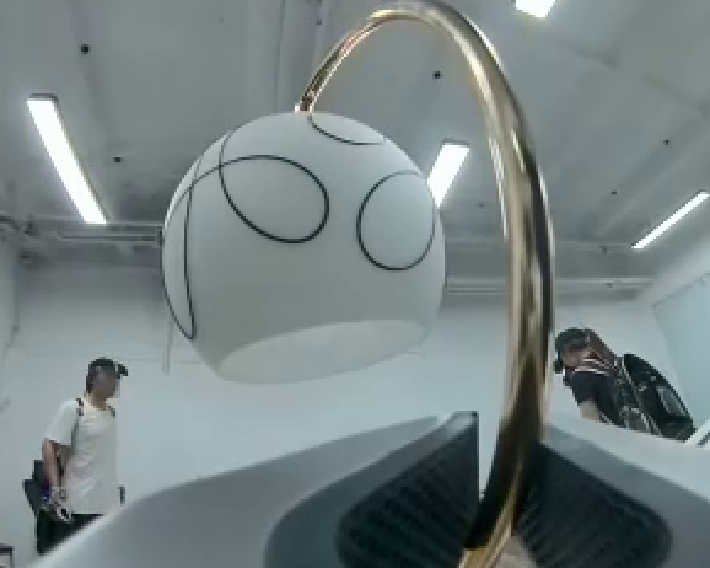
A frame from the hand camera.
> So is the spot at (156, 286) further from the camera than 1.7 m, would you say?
Yes
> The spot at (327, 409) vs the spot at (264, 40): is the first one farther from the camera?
Yes
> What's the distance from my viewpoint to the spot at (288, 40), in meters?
2.24
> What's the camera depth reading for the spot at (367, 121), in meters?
3.01
